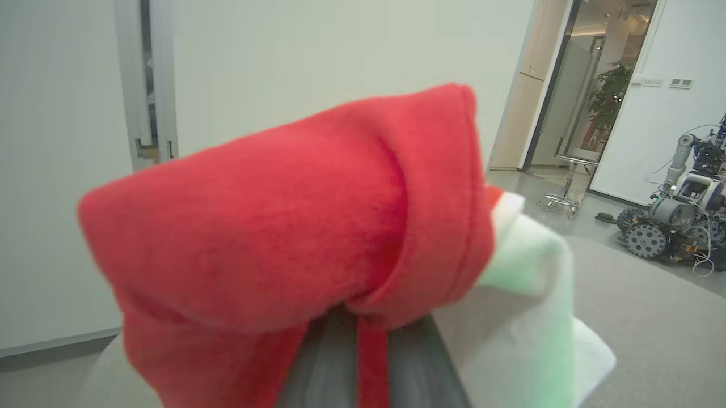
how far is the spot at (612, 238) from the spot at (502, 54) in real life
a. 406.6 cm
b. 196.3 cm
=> b
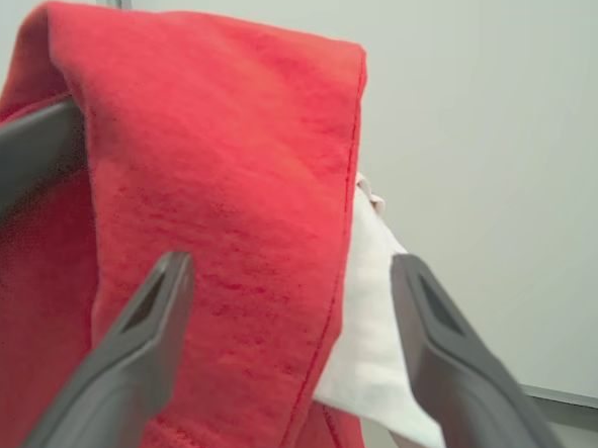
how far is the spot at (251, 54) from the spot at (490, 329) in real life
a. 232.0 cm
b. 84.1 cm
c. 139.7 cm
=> b
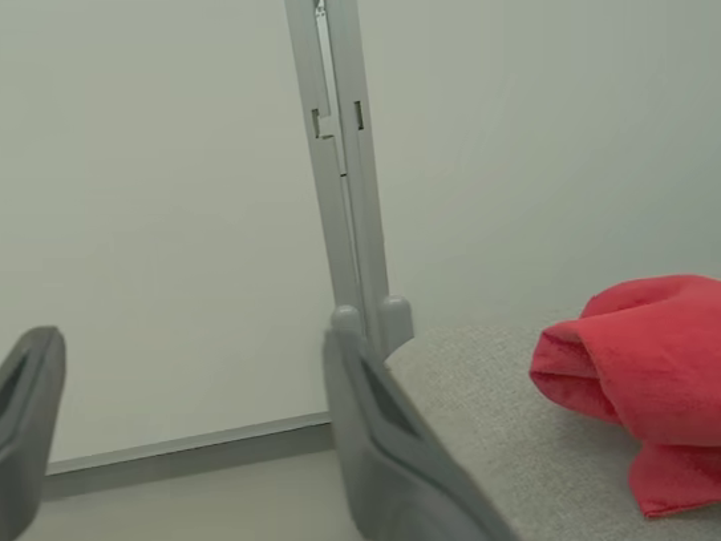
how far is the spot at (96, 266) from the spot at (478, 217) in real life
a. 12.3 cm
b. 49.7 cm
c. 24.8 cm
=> b
